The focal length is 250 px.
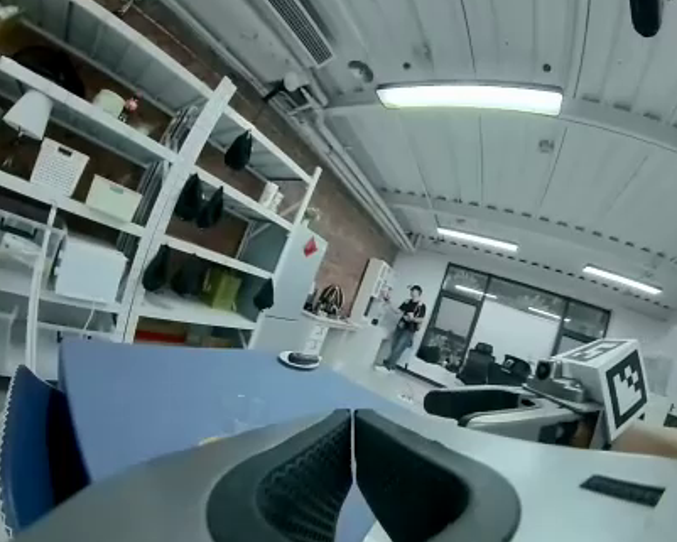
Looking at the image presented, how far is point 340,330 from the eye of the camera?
3.661m

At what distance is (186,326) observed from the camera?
193.3 centimetres

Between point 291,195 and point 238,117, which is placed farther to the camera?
point 291,195

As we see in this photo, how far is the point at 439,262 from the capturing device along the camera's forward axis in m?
5.093

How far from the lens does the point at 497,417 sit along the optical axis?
148 millimetres

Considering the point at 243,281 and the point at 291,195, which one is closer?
the point at 243,281

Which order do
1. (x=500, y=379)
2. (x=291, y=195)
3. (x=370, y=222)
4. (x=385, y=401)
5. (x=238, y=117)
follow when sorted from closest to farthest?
(x=385, y=401), (x=238, y=117), (x=500, y=379), (x=291, y=195), (x=370, y=222)

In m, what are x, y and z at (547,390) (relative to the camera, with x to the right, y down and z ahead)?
(0.194, 0.109, 0.180)

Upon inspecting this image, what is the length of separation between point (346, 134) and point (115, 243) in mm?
2610

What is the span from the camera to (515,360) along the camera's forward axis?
72.95 inches

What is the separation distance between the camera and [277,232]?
2.113 m

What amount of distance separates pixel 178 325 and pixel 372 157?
2.927 m

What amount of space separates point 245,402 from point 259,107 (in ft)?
8.177

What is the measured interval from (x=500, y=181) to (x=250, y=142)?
2.599 metres

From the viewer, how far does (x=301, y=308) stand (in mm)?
2410

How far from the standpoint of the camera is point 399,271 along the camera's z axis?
5.423 metres

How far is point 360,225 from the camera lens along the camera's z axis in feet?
13.407

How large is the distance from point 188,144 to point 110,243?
34.68 inches

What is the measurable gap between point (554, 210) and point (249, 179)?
3.381 metres

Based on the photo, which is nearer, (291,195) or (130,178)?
(130,178)

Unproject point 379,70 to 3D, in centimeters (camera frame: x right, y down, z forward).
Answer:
(31.9, -166.9, 180.8)

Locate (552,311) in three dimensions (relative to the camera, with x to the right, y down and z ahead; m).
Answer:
(4.052, 0.723, 3.914)

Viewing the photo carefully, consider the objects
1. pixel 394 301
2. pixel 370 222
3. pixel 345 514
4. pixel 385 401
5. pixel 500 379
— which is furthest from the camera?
pixel 394 301
